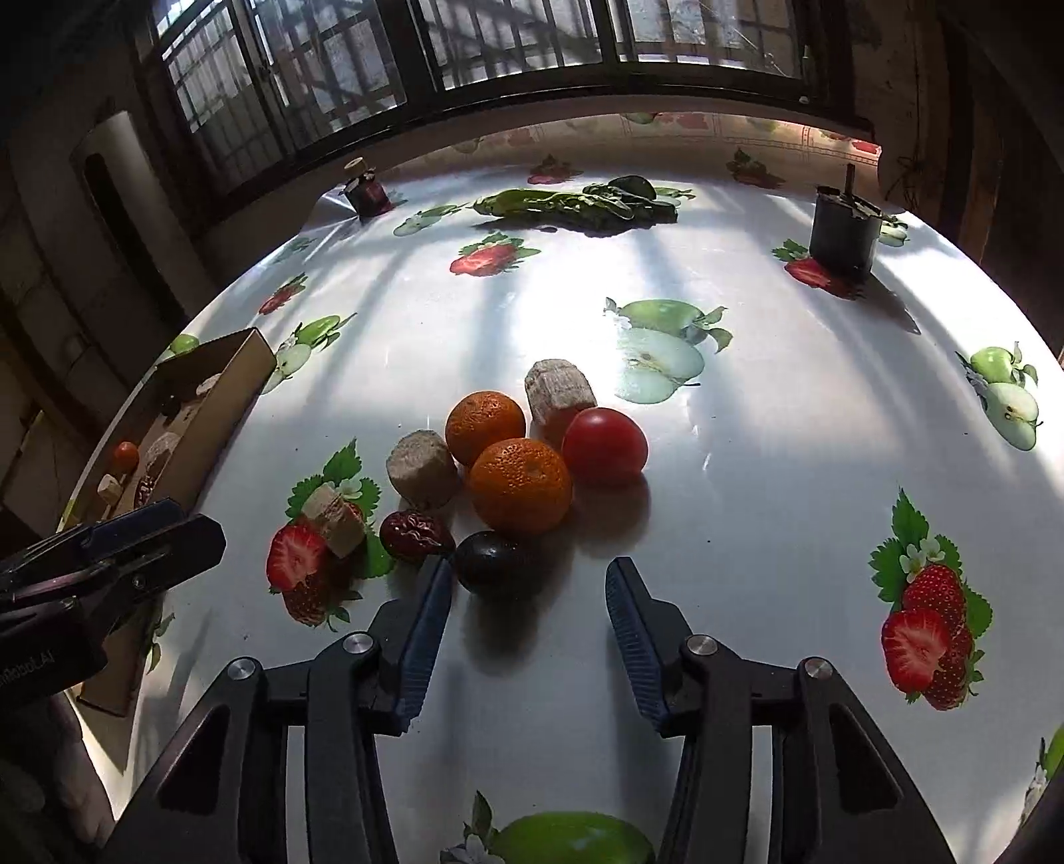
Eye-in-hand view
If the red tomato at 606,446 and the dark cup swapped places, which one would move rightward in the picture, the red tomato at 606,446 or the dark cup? The red tomato
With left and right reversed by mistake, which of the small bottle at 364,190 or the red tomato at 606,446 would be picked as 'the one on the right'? The small bottle
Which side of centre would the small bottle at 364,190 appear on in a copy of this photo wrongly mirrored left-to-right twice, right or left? Left
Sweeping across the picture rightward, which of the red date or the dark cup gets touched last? The dark cup
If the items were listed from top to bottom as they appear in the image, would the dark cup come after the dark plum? No
